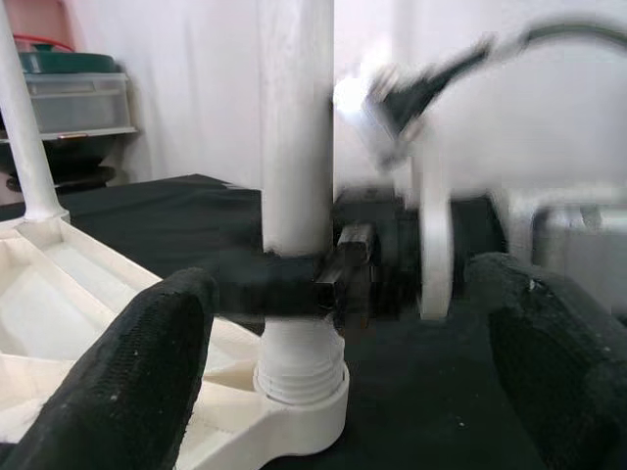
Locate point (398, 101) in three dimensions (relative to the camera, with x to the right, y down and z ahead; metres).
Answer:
(0.030, -0.051, 0.154)

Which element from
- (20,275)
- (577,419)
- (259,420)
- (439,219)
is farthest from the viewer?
(20,275)

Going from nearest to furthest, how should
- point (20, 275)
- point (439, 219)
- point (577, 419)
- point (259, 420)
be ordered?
point (577, 419)
point (439, 219)
point (259, 420)
point (20, 275)

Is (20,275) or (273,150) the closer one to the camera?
(273,150)

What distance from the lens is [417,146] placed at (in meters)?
0.158

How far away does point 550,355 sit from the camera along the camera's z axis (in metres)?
0.069

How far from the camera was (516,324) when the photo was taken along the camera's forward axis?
77 millimetres

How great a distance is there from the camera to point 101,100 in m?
1.032

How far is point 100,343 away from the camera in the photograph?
0.067 meters

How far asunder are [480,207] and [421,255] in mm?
34

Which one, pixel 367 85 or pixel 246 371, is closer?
pixel 367 85

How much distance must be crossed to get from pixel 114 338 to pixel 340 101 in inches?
5.03

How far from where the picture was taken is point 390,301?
0.172m

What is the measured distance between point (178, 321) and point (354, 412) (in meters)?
0.206

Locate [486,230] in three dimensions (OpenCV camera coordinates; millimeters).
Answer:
(66, -1, 161)

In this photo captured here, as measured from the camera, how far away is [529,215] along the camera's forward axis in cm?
15.1

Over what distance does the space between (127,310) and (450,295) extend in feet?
0.397

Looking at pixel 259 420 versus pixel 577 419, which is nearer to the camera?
pixel 577 419

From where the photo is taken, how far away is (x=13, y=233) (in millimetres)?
472

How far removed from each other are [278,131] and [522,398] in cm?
14.5

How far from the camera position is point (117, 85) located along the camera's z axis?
104.0 centimetres

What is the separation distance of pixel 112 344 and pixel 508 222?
0.142 metres

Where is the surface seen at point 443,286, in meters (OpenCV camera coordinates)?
(0.047, 0.020, 0.154)
